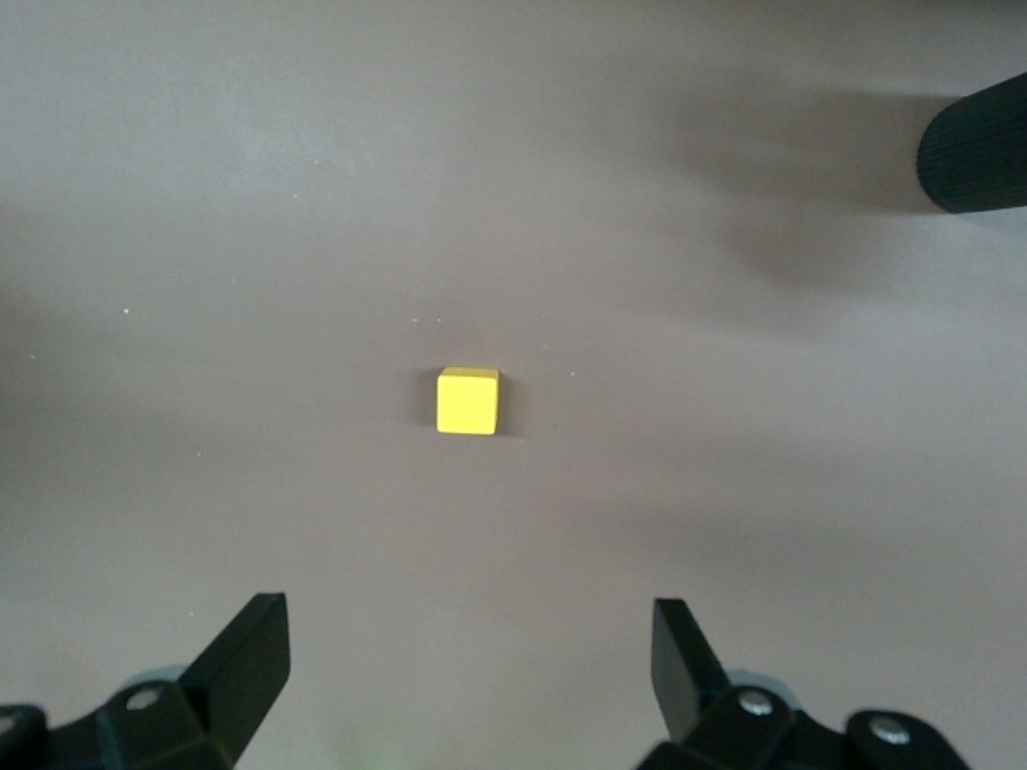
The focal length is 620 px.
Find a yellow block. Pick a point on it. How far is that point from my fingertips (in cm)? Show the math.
Where the fingertips would meet: pixel (476, 613), depth ≈ 16.4 cm
Yellow block: pixel (469, 392), depth ≈ 52.1 cm
Forward = object depth − fingertip depth = 52.1 − 16.4 = 35.7 cm
Right of the fingertips ≈ -2.9 cm
Down from the fingertips ≈ -5.6 cm
Straight-line distance = √(forward² + right² + down²) = √(35.7² + (-2.9)² + (-5.6)²) = 36.3 cm
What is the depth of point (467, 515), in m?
0.59
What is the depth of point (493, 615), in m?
0.61
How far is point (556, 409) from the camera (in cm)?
57.3
